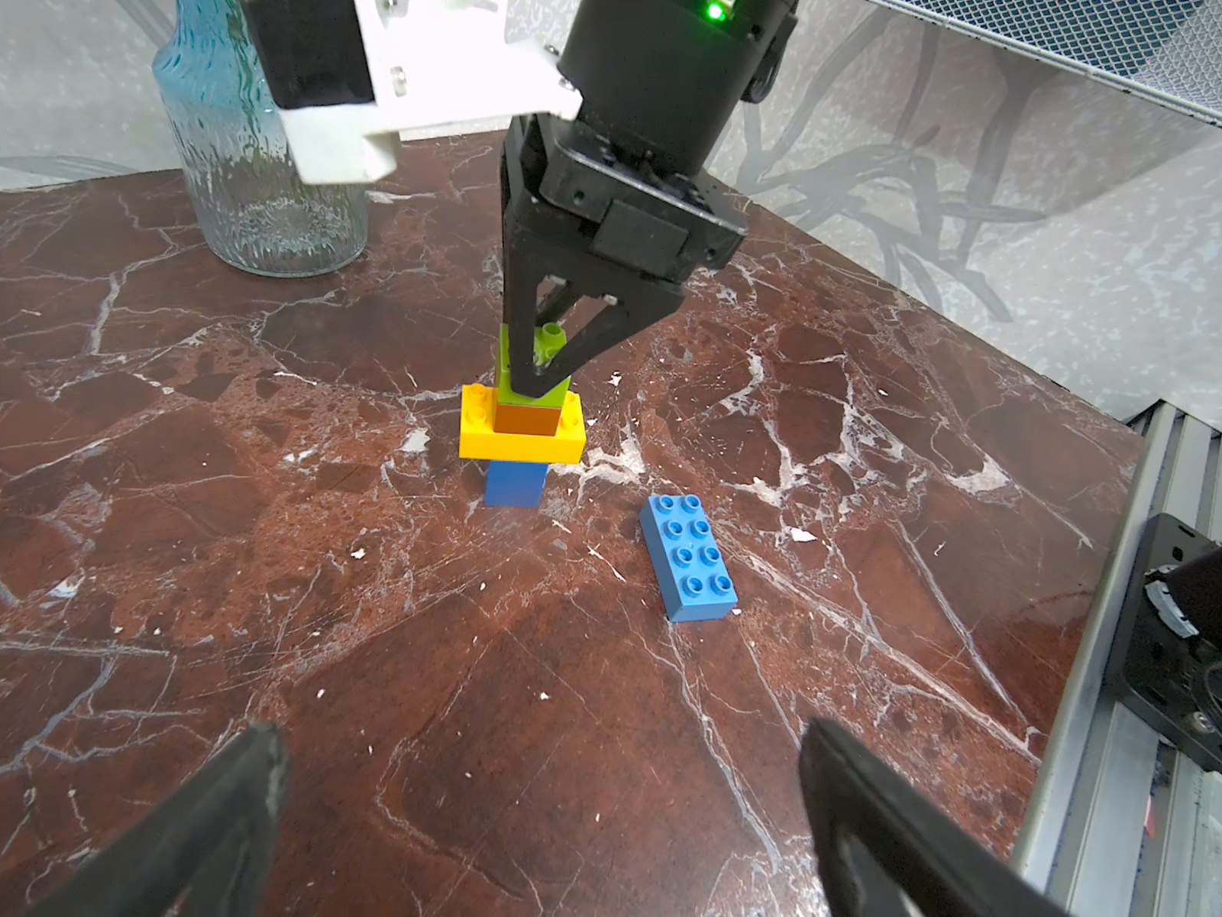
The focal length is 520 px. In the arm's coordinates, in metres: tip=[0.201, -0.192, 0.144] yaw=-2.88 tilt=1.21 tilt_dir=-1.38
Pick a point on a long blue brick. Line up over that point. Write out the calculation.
Long blue brick: pixel (689, 556)
Spot straight below the gripper: (473, 853)
Gap right in the picture ≈ 0.100 m
Gap up in the picture ≈ 0.120 m
Picture right, in the arm's axes = (cos(yaw), sin(yaw)) = (cos(-2.88), sin(-2.88)) = (-0.966, -0.259)
Picture up, in the arm's axes = (-sin(yaw), cos(yaw)) = (0.259, -0.966)
Move = gap right × picture right + gap up × picture up = 0.100 × (-0.966, -0.259) + 0.120 × (0.259, -0.966) = (-0.066, -0.142) m
New position = tip + move = (0.201, -0.192) + (-0.066, -0.142) = (0.135, -0.334) m
Distance to move = √((-0.066)² + (-0.142)²) = 0.157 m
Lined up before the move (within 0.02 m)? 0.157 ≥ 0.02, so no
